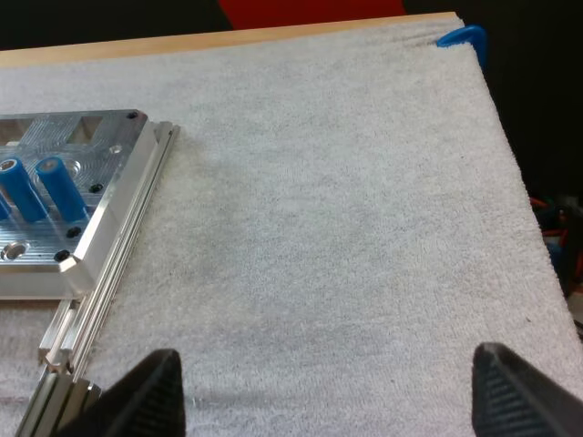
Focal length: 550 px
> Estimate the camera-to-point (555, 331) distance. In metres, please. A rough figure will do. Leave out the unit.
0.37
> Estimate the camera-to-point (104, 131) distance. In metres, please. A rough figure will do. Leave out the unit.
0.49
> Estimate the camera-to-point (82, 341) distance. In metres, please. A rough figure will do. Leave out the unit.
0.38
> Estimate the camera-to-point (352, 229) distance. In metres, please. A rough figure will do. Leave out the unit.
0.45
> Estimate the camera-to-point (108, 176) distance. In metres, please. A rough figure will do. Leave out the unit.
0.44
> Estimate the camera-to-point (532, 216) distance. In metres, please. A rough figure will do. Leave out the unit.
0.45
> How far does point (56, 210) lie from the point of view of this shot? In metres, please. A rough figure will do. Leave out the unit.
0.42
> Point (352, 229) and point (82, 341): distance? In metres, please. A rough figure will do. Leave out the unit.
0.22
